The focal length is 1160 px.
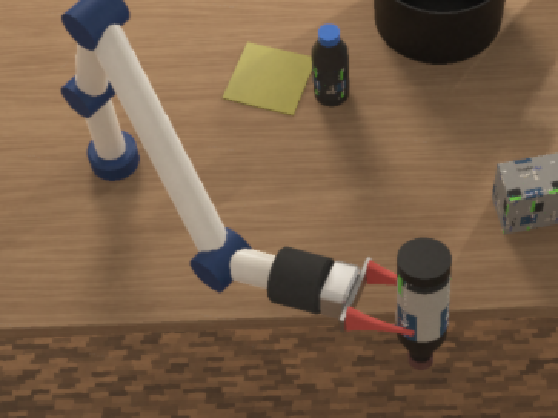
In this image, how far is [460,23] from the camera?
1639 mm

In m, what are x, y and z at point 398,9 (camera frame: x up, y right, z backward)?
(0.282, 0.170, -1.647)

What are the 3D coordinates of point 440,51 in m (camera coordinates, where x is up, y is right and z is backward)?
(0.230, 0.235, -1.689)

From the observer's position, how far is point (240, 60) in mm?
1741

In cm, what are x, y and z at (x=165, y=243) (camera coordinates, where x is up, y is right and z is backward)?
(-4.7, -15.4, -158.4)

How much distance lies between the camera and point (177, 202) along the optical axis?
1.359 metres

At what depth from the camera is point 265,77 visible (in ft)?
5.645

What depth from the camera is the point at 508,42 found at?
1729mm

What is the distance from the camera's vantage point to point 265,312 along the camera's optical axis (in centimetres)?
151.8

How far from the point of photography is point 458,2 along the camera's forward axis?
1.772 m

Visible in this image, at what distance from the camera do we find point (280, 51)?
1.745 metres

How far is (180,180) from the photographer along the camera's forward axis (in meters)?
1.350
